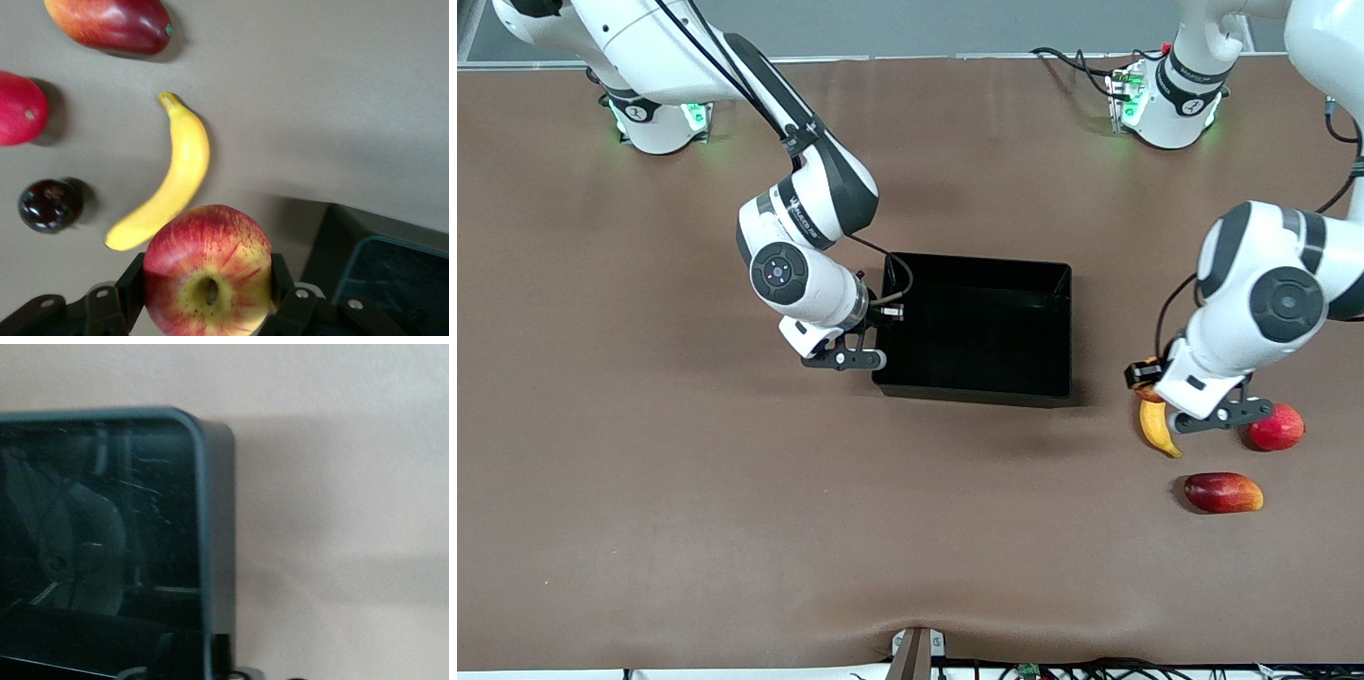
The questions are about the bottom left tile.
the box wall at [215, 538] observed depth: 13.8 centimetres.
the spot at pixel [219, 424] distance to camera: 20.0 centimetres.
range the box wall at [215, 538] to the spot at pixel [168, 401]: 11.3 centimetres.
the spot at pixel [92, 469] distance from the spot at pixel [235, 457]: 9.4 centimetres.
farther from lens, the spot at pixel [412, 588] or the spot at pixel [55, 590]: The spot at pixel [55, 590].
